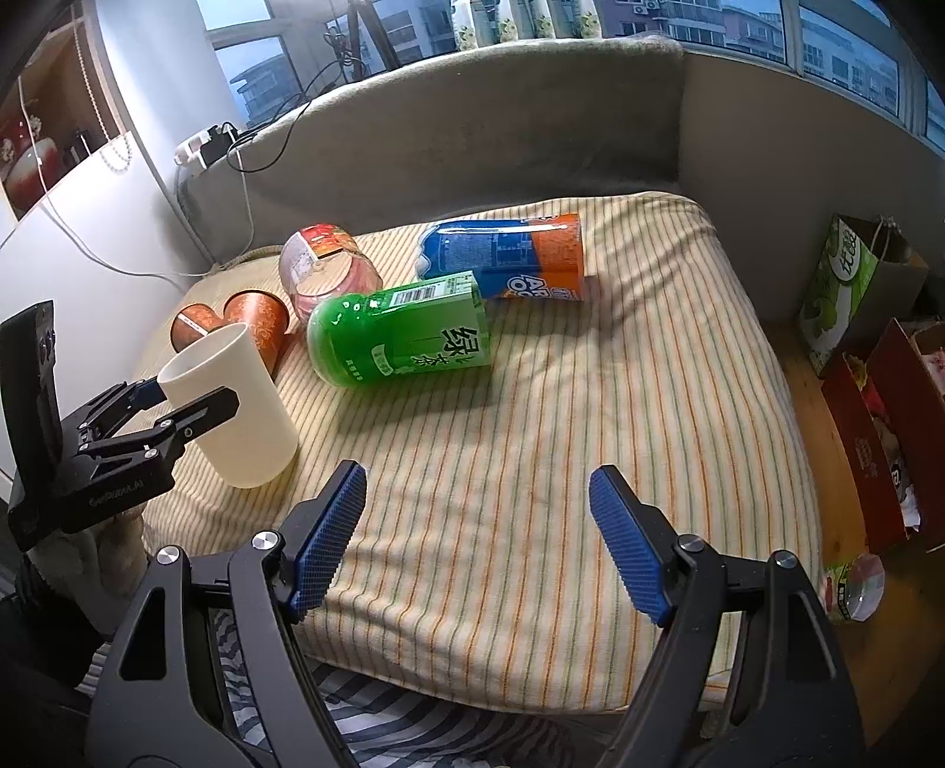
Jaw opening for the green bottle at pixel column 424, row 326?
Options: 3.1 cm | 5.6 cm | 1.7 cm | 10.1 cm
5.6 cm
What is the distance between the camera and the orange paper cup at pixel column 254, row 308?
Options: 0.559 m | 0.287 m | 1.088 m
0.287 m
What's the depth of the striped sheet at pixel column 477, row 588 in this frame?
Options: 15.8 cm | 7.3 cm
15.8 cm
